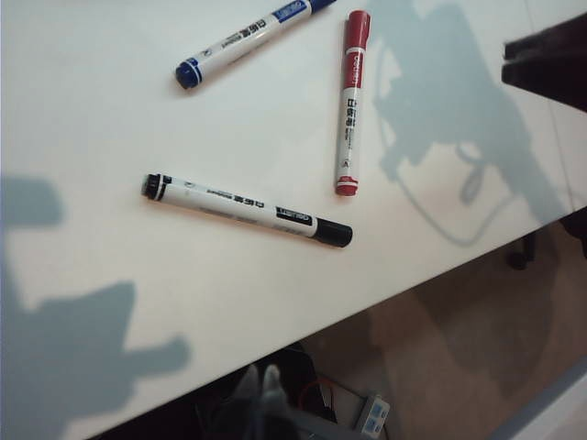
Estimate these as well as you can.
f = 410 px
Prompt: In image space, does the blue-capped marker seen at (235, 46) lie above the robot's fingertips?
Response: yes

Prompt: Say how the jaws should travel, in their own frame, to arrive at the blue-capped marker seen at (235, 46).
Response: 0.036 metres left, 0.047 metres up, 0.227 metres forward

